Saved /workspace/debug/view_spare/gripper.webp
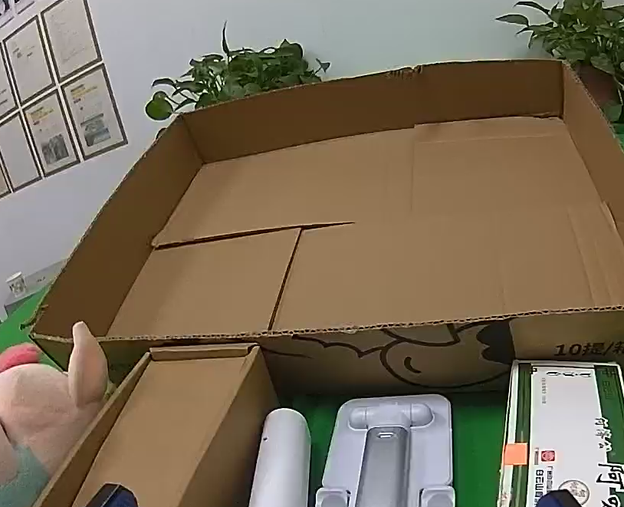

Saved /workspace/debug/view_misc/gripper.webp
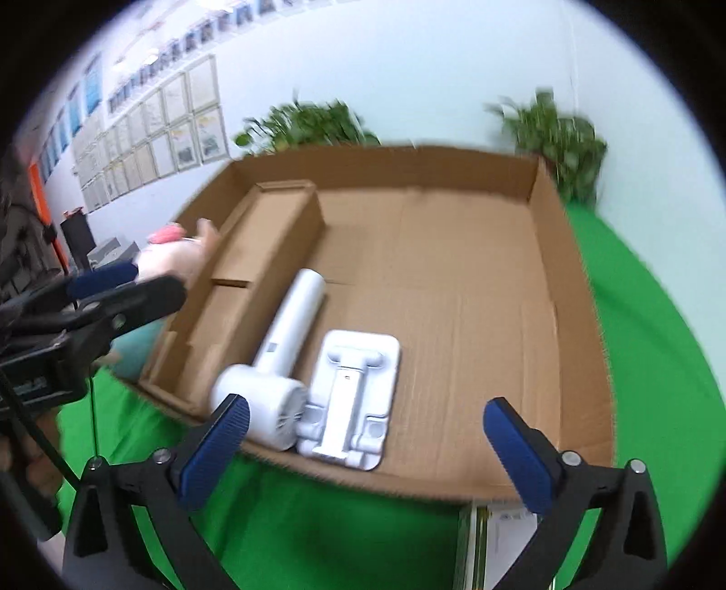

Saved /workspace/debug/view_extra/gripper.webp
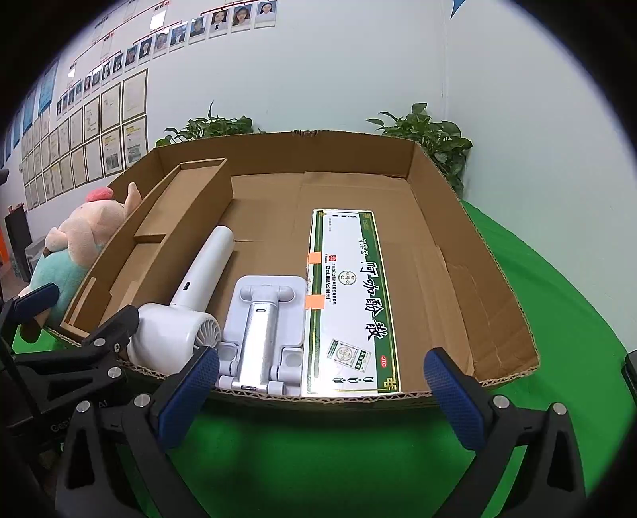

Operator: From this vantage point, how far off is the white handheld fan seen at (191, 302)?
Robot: 166 millimetres
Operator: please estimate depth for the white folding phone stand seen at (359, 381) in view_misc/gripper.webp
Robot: 178 millimetres
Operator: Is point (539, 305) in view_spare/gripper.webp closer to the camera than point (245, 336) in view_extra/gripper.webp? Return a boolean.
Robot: false
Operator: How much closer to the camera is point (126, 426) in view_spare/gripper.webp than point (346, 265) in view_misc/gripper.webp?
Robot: 53 millimetres
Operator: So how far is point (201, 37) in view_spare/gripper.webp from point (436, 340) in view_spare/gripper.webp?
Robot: 1391 millimetres
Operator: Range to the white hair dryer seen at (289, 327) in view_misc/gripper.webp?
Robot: 204 millimetres
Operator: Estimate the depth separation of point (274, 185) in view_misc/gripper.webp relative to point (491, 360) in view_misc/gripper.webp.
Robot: 90 millimetres
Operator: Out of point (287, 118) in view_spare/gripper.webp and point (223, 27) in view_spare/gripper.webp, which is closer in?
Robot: point (287, 118) in view_spare/gripper.webp
